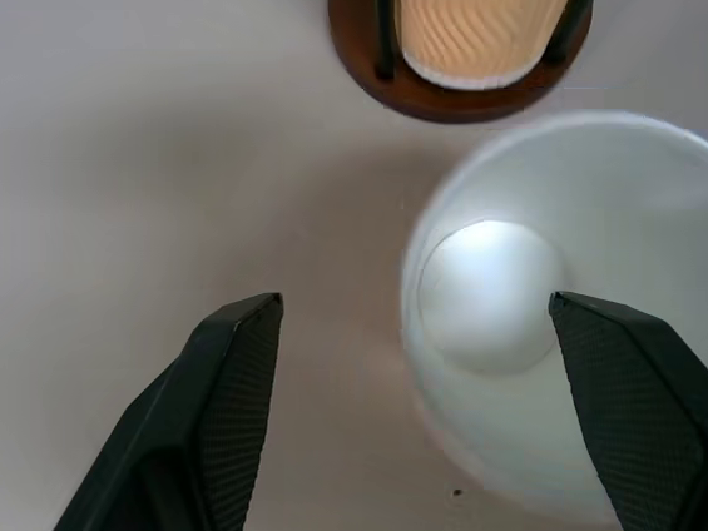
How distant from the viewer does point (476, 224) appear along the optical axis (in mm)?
168

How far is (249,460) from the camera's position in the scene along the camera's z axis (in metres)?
0.078

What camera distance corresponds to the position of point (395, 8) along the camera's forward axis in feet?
0.534

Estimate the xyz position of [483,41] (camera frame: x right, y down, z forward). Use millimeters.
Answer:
(42, -73, 160)

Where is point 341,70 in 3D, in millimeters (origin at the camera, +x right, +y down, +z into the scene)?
(-5, -78, 197)

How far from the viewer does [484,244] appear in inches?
6.59

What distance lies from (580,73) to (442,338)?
0.121 m

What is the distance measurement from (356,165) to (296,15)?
0.071 m

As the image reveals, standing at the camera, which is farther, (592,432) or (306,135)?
(306,135)

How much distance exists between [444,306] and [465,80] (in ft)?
0.264

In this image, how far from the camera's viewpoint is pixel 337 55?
19.9 centimetres

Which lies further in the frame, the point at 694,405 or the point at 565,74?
the point at 565,74

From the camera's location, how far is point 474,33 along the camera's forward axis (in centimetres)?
15.8

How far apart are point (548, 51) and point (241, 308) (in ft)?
0.521

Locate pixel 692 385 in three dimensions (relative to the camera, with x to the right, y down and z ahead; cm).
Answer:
(4.5, 1.6, 6.3)

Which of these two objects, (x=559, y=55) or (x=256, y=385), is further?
(x=559, y=55)

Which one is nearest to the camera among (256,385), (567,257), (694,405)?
(694,405)

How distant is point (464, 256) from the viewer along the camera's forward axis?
16.7 cm

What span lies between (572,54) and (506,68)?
40 millimetres

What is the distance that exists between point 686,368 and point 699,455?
0.012m

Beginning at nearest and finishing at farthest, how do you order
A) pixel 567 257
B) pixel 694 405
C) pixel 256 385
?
pixel 694 405 → pixel 256 385 → pixel 567 257

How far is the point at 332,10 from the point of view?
19.9 centimetres

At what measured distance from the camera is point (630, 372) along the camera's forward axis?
0.234ft
